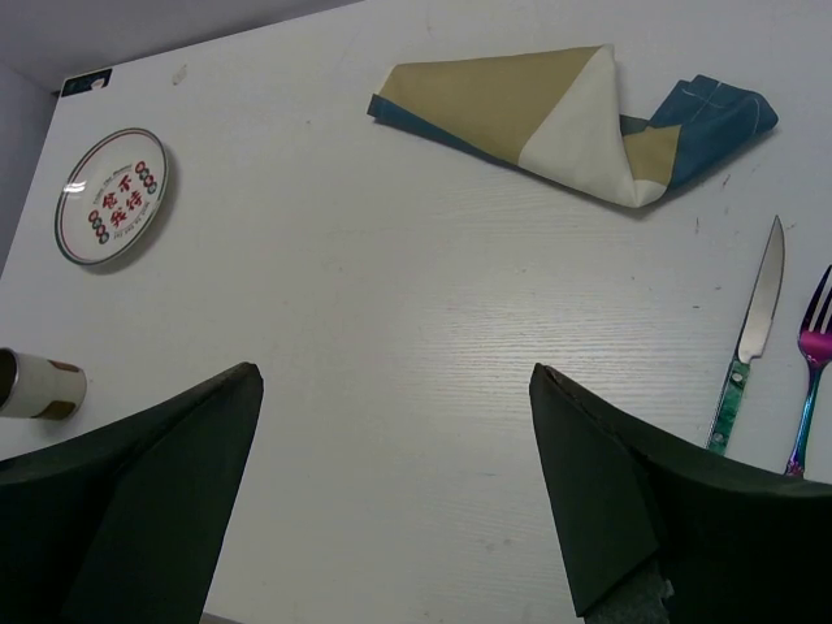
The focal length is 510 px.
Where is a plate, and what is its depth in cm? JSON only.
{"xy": [113, 189], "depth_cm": 69.8}
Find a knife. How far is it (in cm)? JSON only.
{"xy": [770, 278], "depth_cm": 37.9}
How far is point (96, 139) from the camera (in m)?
0.753
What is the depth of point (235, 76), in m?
0.674
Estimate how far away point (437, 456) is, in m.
0.434
